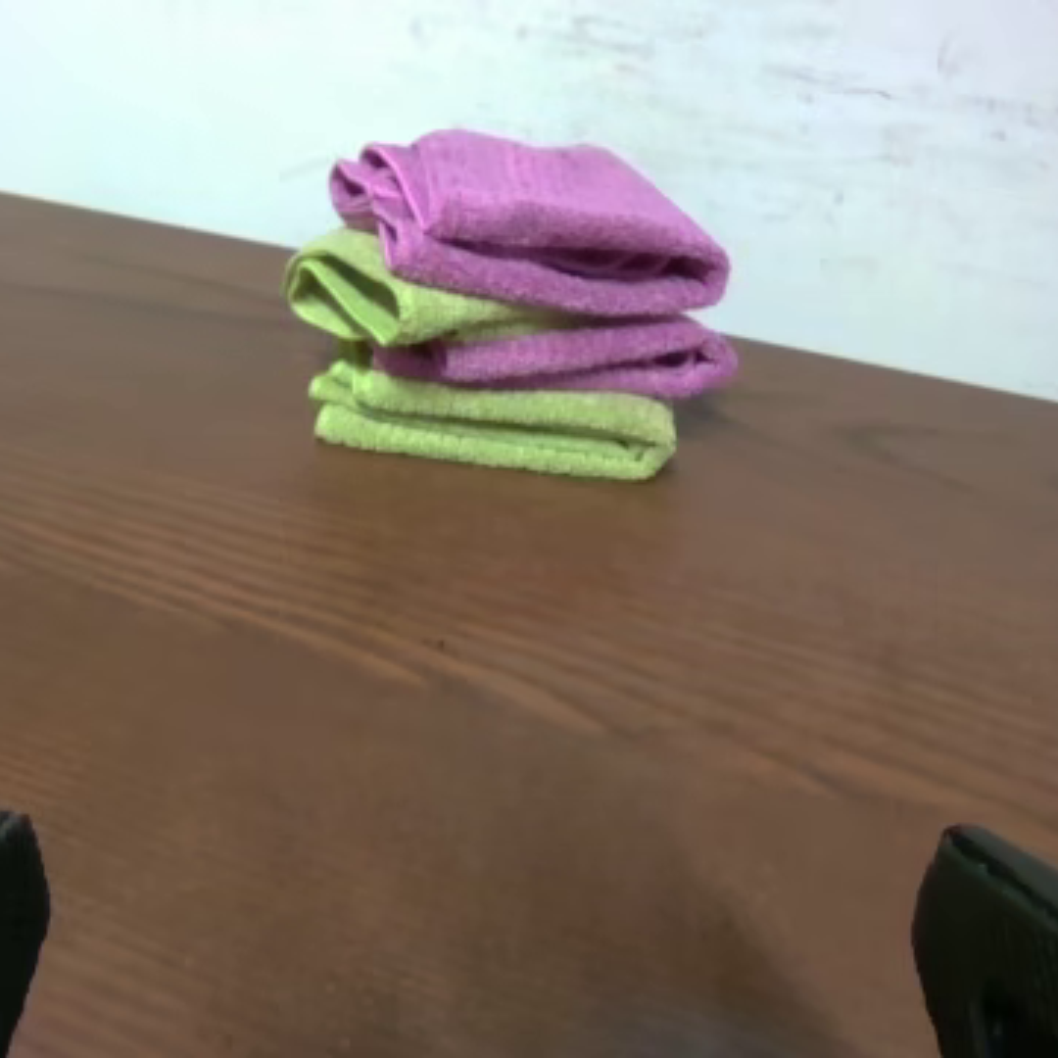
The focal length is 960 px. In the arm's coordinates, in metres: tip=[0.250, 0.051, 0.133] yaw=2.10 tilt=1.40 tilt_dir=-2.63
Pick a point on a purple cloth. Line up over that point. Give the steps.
Purple cloth: at (530, 224)
Spot straight below the gripper: below the picture
Gap right in the picture: about 0.024 m
Gap up in the picture: about 0.312 m
Picture right, in the arm's axes = (cos(yaw), sin(yaw)) = (cos(2.10), sin(2.10)) = (-0.505, 0.863)
Picture up, in the arm's axes = (-sin(yaw), cos(yaw)) = (-0.863, -0.505)
Move = gap right * picture right + gap up * picture up = 0.024 * (-0.505, 0.863) + 0.312 * (-0.863, -0.505) = (-0.281, -0.137) m
Goal = tip + move = (0.250, 0.051) + (-0.281, -0.137) = (-0.031, -0.086) m
Length of the move = sqrt((-0.281)^2 + (-0.137)^2) = 0.313 m
Lined up before moving (within 0.02 m)? 0.313 >= 0.02, so no
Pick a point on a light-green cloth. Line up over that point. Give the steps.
Light-green cloth: at (589, 436)
Spot straight below the gripper: below the picture
Gap right in the picture: about 0.063 m
Gap up in the picture: about 0.313 m
Picture right, in the arm's axes = (cos(yaw), sin(yaw)) = (cos(2.10), sin(2.10)) = (-0.505, 0.863)
Picture up, in the arm's axes = (-sin(yaw), cos(yaw)) = (-0.863, -0.505)
Move = gap right * picture right + gap up * picture up = 0.063 * (-0.505, 0.863) + 0.313 * (-0.863, -0.505) = (-0.302, -0.104) m
Goal = tip + move = (0.250, 0.051) + (-0.302, -0.104) = (-0.052, -0.053) m
Length of the move = sqrt((-0.302)^2 + (-0.104)^2) = 0.319 m
Lined up before moving (within 0.02 m)? 0.319 >= 0.02, so no
